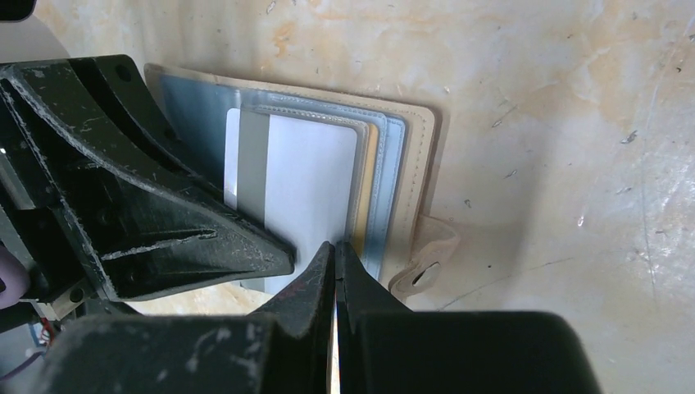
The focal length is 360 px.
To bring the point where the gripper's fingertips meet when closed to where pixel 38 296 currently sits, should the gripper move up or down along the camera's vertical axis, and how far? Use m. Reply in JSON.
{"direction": "down", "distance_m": 0.019}

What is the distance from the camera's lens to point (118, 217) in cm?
15.4

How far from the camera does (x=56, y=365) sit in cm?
3.1

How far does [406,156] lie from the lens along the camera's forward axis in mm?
133

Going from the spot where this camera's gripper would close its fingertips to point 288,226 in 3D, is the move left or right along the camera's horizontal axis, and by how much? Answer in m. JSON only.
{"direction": "left", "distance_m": 0.021}

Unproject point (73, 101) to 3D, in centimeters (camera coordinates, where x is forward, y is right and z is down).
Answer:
(13.0, -10.2, -3.6)

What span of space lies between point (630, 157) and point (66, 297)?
0.209 metres

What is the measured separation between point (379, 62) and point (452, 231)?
0.228 ft

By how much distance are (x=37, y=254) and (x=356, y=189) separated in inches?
5.11

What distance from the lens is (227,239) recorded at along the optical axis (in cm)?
15.1

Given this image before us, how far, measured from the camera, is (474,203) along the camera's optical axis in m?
0.127

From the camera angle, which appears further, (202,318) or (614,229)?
(614,229)

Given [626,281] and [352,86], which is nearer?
[626,281]

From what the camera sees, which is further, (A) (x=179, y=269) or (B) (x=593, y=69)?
(A) (x=179, y=269)

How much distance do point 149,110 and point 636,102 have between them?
0.593 ft

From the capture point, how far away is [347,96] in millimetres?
140

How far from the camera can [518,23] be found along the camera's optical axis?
0.356 feet

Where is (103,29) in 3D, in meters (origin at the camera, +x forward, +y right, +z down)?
(0.224, -0.156, -0.109)

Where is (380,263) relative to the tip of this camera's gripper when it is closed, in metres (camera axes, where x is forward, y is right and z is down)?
(-0.004, 0.017, 0.006)

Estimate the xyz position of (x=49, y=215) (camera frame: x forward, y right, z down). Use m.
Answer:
(0.146, -0.124, 0.007)

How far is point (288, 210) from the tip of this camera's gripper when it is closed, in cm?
2.6

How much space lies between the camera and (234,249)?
15.3 cm

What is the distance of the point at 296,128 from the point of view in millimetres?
141

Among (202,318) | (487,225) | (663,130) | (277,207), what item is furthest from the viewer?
(277,207)

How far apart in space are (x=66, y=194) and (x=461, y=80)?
0.503 feet

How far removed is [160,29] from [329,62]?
0.117 m

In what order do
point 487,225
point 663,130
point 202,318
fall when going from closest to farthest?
1. point 202,318
2. point 663,130
3. point 487,225
